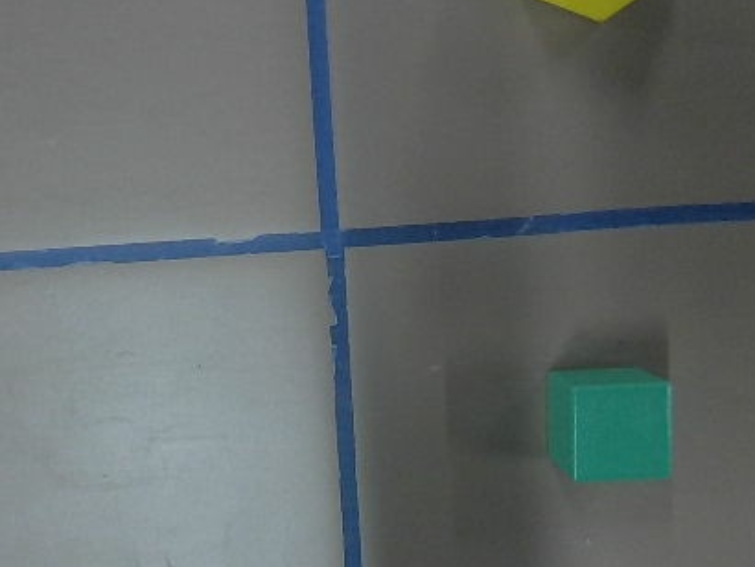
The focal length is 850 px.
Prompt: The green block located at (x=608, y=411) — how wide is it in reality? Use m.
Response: Roughly 0.06 m.

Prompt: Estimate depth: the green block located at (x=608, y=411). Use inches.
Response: Approximately 17 in.

